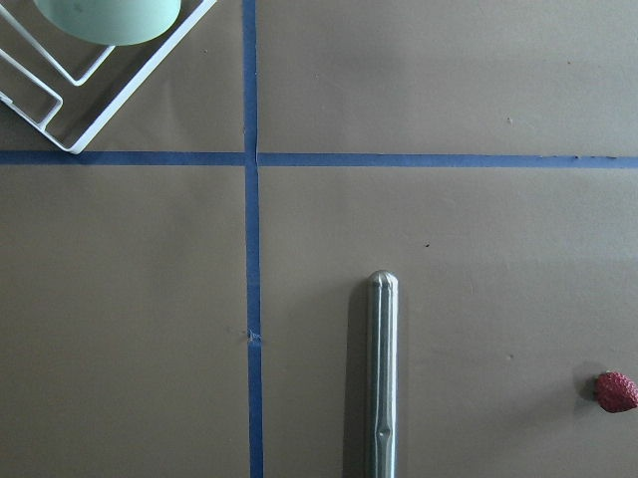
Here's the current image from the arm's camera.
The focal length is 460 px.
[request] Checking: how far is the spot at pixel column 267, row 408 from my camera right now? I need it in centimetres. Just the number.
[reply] 34.9
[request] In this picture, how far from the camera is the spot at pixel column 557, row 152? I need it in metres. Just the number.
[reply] 0.377
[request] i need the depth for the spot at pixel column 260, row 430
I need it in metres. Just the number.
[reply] 0.349
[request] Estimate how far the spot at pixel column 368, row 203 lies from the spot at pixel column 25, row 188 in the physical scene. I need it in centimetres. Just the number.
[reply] 24.6
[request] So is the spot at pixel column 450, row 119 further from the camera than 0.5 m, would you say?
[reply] No.
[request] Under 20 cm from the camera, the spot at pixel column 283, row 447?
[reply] No.
